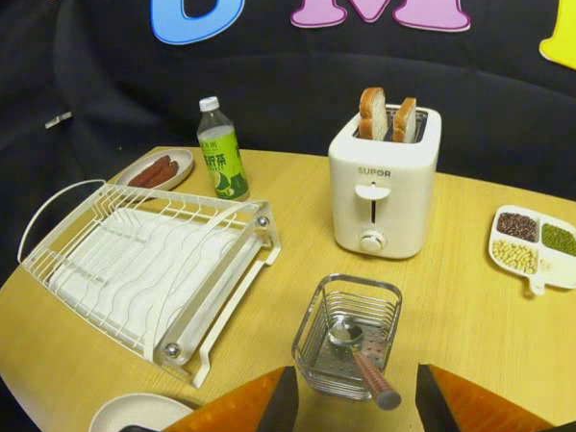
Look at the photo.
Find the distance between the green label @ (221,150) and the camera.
Approx. 482 mm.
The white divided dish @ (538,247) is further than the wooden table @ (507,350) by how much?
Approx. 75 mm.
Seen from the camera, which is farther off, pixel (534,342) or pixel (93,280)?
Pixel (93,280).
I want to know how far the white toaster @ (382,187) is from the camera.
Approx. 313 mm.
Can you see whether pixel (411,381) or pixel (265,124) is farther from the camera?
Pixel (265,124).
